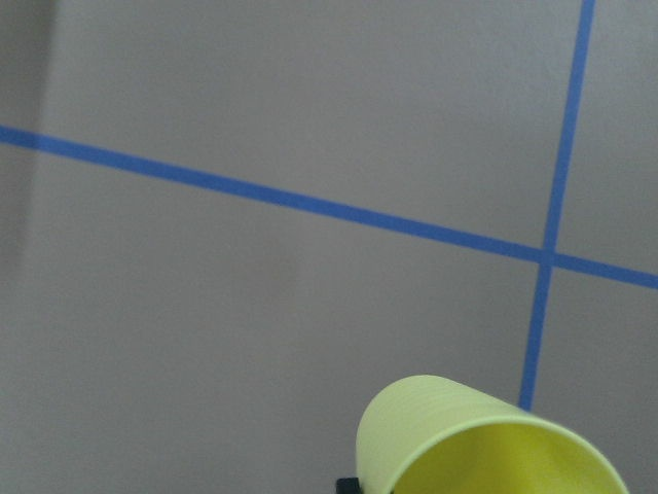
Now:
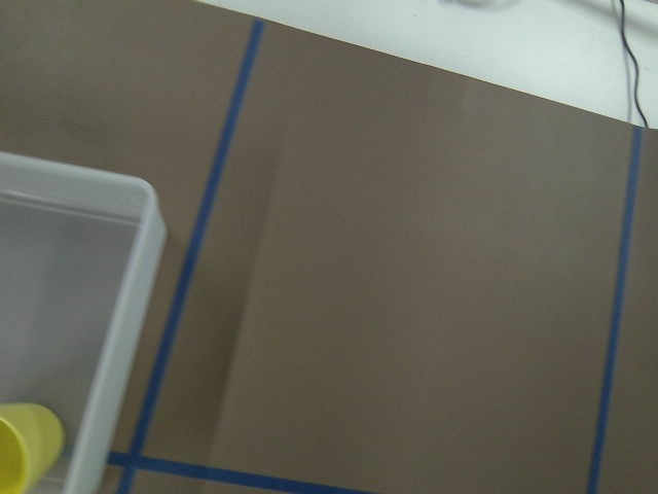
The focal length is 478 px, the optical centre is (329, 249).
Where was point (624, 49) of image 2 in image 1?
out of view
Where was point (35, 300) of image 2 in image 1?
out of view
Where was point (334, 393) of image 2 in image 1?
[226, 57]
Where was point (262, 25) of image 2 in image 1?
out of view
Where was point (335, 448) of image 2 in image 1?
[227, 127]
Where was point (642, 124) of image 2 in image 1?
out of view
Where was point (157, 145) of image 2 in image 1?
out of view
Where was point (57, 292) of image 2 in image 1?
out of view
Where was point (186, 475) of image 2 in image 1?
[24, 147]
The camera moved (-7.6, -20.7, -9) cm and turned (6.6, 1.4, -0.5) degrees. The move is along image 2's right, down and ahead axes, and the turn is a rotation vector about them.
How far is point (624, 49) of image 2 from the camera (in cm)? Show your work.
Same point in image 1: out of view, so can't triangulate
Depth by eye ≈ 52.6 cm
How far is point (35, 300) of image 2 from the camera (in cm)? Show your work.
Same point in image 1: out of view, so can't triangulate
Depth by eye ≈ 37.3 cm
